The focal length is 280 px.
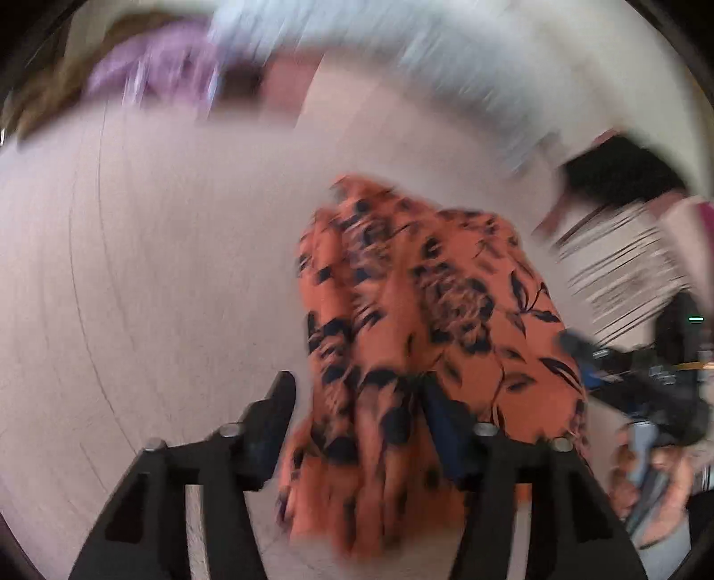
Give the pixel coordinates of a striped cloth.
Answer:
(624,259)

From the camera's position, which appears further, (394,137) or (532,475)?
(394,137)

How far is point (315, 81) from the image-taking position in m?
0.331

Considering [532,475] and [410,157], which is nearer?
[532,475]

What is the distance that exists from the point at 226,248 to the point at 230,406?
0.431 ft

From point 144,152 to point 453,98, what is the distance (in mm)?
450

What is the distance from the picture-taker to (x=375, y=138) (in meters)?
0.410

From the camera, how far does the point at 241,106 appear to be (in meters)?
0.360

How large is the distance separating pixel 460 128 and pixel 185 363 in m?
0.516

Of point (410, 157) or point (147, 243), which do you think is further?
point (410, 157)

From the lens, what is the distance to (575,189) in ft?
1.627

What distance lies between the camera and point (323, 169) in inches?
13.40

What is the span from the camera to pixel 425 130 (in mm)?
398

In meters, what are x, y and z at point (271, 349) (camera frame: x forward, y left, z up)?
(0.190, 0.061, -0.032)

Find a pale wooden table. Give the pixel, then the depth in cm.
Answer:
[156,267], 17.6 cm

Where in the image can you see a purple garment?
(151, 76)

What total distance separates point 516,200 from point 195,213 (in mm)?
593

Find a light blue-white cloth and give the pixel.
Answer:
(446, 57)

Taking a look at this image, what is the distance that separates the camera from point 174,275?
0.593 feet

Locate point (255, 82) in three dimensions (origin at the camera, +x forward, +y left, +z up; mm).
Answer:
(347, 180, 398)

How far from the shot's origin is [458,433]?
0.079 metres
